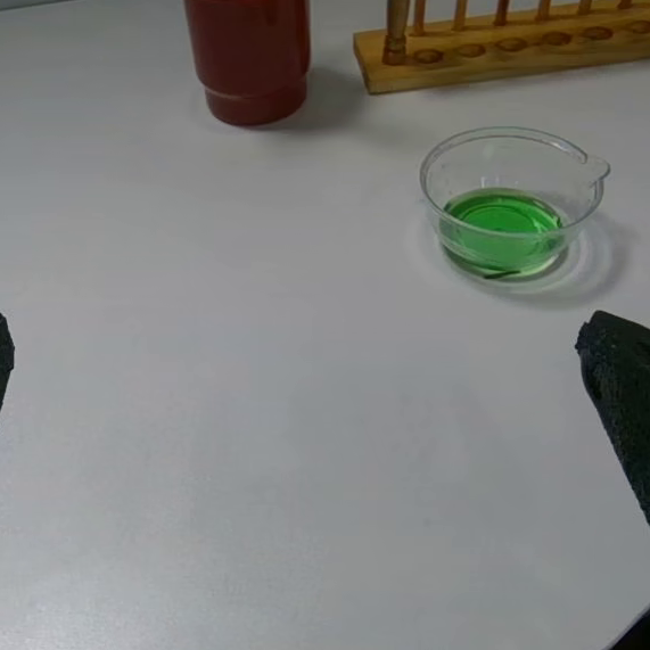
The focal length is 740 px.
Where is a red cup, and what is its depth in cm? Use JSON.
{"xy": [253, 25], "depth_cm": 44.6}
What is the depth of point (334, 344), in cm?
36.4
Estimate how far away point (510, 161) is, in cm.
41.8
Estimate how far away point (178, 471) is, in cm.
32.8
